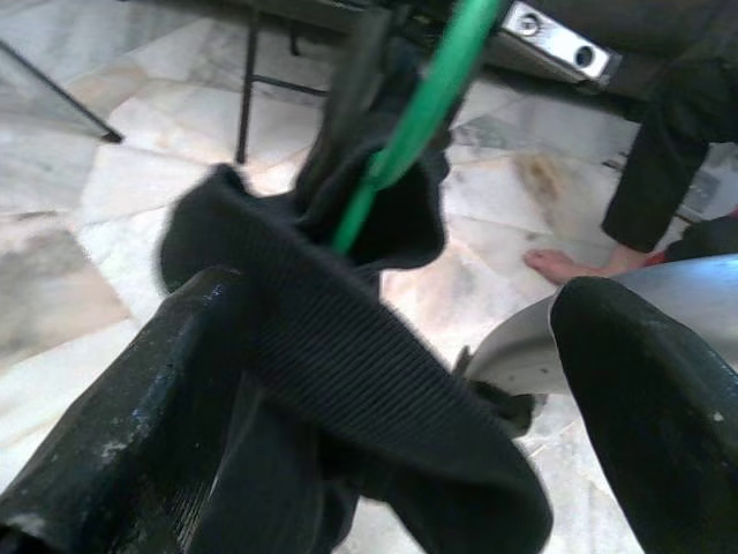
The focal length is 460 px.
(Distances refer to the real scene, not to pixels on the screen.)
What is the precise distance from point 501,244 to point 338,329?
3.146 ft

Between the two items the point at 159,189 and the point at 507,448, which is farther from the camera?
the point at 159,189

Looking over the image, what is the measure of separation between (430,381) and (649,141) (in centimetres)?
91.9

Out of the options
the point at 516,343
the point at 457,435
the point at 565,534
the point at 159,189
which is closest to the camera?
the point at 457,435

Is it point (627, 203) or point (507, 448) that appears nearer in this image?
point (507, 448)

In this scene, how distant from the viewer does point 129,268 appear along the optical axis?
841mm

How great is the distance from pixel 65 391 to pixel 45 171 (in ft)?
1.489

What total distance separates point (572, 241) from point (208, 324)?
109.5 cm

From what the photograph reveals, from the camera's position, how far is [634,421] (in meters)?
0.073

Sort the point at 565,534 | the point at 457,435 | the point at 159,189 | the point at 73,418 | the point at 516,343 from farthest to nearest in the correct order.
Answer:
the point at 159,189 → the point at 565,534 → the point at 516,343 → the point at 457,435 → the point at 73,418

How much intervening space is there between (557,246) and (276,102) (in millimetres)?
733

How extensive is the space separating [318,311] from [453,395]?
0.032m

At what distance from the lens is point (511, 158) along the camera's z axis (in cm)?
112.6

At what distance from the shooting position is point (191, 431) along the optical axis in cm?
6.7

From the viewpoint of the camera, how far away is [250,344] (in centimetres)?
9.0

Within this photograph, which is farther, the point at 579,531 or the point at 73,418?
the point at 579,531

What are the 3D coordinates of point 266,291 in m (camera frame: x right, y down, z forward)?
(-0.021, 0.003, 0.098)

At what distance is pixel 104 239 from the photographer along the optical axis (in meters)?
0.857

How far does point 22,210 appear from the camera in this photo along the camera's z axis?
85.6 centimetres

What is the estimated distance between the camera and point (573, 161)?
1.168 metres

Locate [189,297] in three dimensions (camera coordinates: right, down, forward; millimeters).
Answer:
(-30, 3, 78)

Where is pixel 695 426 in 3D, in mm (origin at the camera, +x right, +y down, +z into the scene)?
(43, 19, 60)

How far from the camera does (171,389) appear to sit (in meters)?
0.061
